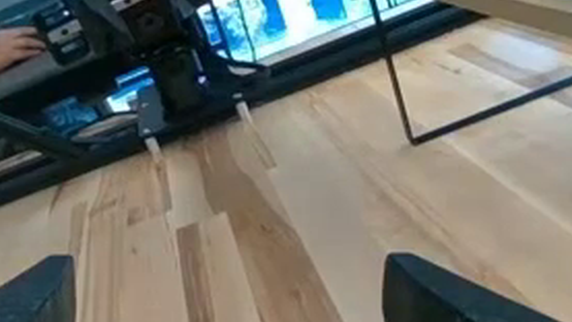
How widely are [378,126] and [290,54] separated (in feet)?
0.857

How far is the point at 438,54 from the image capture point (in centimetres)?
73.1

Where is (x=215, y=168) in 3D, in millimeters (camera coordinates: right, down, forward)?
(-68, 7, 639)

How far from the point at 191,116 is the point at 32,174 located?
0.663ft

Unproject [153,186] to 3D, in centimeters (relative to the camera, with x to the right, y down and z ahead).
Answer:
(-13.1, 2.5, 64.9)

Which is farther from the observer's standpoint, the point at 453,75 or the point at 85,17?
the point at 453,75

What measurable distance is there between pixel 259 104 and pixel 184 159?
0.126 meters

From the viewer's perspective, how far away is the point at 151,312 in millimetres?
449

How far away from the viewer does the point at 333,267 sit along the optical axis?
1.436 feet

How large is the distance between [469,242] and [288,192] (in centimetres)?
16.9

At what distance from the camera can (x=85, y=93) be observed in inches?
44.02

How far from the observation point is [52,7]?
565 mm

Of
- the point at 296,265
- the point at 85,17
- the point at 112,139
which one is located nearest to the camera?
the point at 296,265

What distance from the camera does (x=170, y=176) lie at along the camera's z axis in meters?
0.658

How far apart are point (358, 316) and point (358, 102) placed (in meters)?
0.330

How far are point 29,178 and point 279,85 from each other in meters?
0.308

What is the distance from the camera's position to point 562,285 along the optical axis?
0.366 meters

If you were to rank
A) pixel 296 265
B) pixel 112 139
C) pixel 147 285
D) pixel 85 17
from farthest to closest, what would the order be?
pixel 112 139 > pixel 85 17 > pixel 147 285 > pixel 296 265

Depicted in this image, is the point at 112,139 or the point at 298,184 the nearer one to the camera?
the point at 298,184

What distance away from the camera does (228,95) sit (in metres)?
0.751

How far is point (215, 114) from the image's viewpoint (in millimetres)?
746

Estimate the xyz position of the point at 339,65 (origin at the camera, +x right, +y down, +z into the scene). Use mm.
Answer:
(57, -109, 781)

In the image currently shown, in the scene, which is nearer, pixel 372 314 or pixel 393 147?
pixel 372 314
